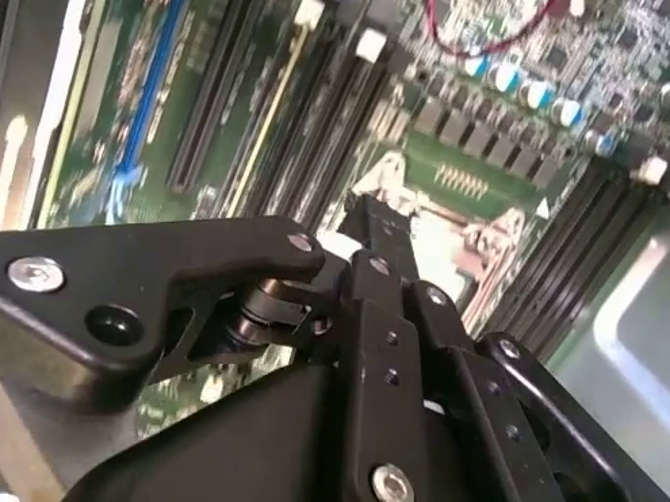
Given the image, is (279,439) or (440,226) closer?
(279,439)

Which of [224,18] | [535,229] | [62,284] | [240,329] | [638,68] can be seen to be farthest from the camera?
[535,229]

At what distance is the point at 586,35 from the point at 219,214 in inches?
5.70

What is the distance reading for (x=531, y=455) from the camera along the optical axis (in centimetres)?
7.9

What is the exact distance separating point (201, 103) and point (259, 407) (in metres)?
0.133

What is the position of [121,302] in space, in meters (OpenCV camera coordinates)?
(-0.028, 0.007, 0.071)

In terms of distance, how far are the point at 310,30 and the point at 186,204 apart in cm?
7.5

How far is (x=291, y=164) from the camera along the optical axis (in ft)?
0.631

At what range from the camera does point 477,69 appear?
18.1 centimetres

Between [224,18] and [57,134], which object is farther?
[224,18]

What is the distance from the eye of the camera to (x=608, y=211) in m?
0.212

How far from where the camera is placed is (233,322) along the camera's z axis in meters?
0.105

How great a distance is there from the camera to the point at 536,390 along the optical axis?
10.5 centimetres

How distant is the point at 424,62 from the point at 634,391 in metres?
0.153

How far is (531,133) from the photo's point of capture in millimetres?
196

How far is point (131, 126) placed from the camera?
16.9 centimetres

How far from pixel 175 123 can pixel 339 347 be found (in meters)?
0.122

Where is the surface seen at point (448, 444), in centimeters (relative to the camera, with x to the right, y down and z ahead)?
(1.8, 3.0, 8.3)

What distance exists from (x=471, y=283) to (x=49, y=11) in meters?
0.168

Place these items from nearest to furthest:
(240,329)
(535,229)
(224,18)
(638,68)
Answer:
(240,329), (224,18), (638,68), (535,229)

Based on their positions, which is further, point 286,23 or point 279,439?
point 286,23

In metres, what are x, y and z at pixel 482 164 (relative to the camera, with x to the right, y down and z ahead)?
(0.056, -0.033, 0.201)

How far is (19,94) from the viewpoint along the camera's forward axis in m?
0.111
